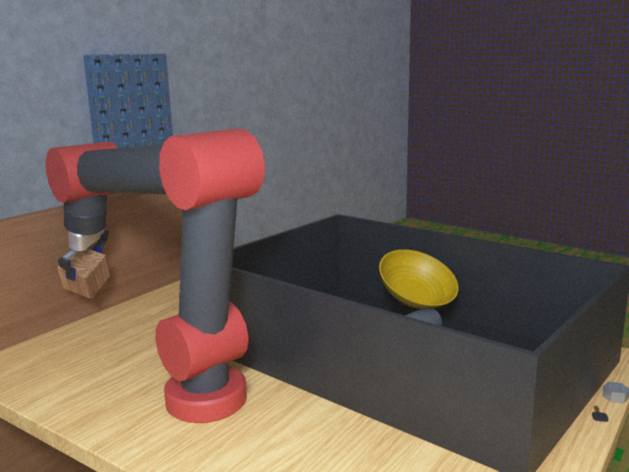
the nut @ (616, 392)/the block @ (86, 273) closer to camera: The nut
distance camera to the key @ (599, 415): 89.7 centimeters
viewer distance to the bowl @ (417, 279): 119.9 centimeters
